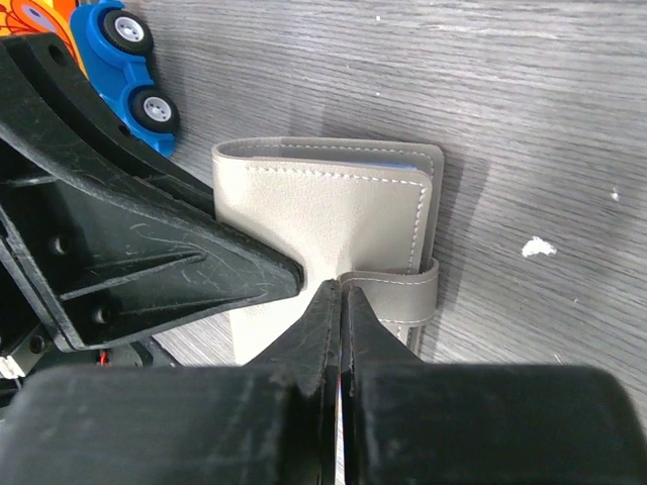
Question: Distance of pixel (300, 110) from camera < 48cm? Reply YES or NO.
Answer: YES.

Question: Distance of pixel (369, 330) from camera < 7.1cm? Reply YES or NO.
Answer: NO.

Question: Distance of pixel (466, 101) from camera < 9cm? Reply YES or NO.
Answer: NO.

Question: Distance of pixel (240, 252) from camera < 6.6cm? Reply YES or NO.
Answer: NO.

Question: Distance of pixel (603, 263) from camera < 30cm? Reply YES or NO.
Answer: YES.

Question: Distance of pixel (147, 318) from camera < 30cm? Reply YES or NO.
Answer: YES.

